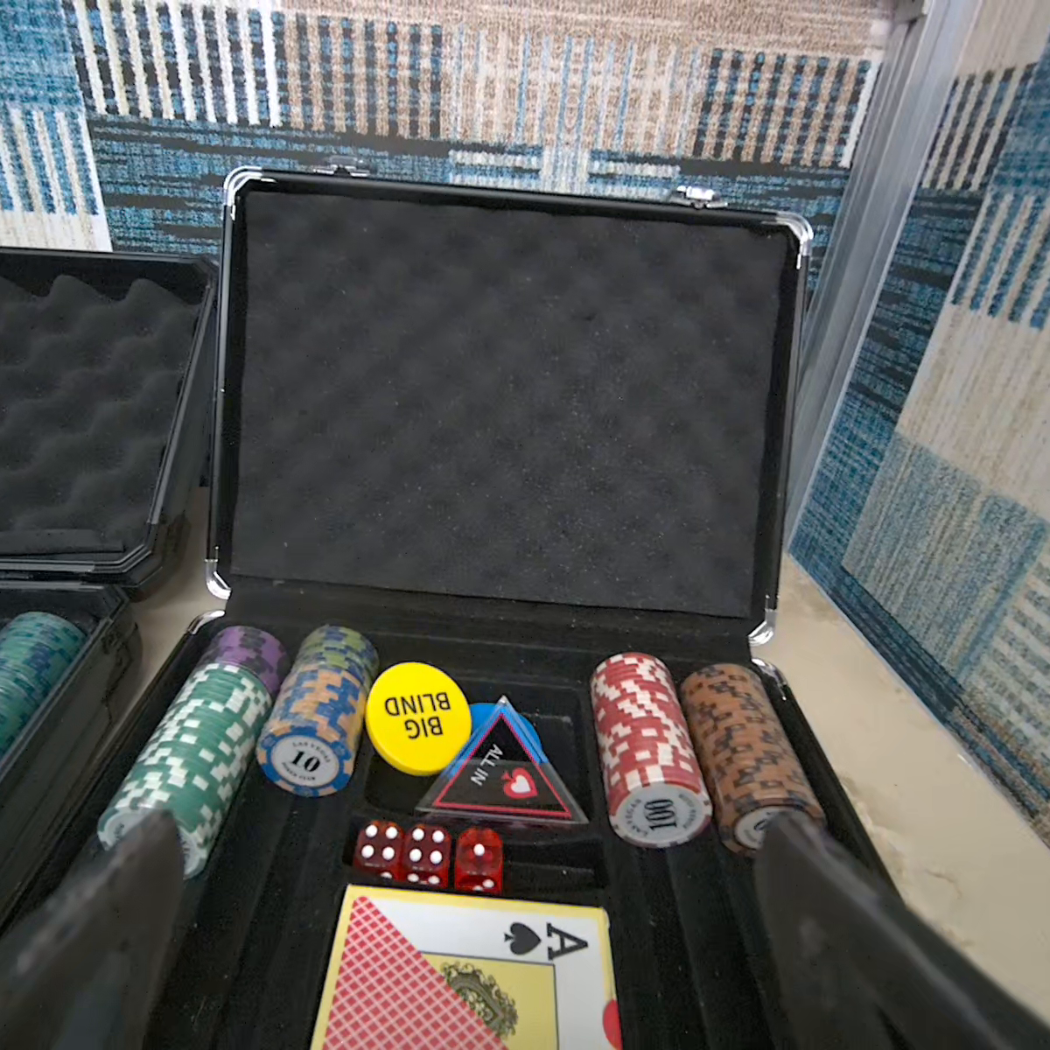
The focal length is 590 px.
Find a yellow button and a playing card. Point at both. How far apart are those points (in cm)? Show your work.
Yellow button: pixel (417, 717), depth: about 26.8 cm
Playing card: pixel (462, 972), depth: about 19.0 cm
Gap in the image plane: about 5.7 cm
Depth gap = 26.8 - 19.0 = 7.8 cm
Straight-line distance = sqrt(gap in the image plane^2 + depth gap^2) = sqrt(5.7^2 + 7.8^2) = 9.7 cm
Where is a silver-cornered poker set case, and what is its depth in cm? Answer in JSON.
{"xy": [509, 410], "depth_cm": 31.9}
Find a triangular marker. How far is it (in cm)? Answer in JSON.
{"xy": [499, 773], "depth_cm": 25.4}
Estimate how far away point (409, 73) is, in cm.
40.8
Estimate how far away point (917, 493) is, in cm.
40.4
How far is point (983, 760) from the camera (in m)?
0.35
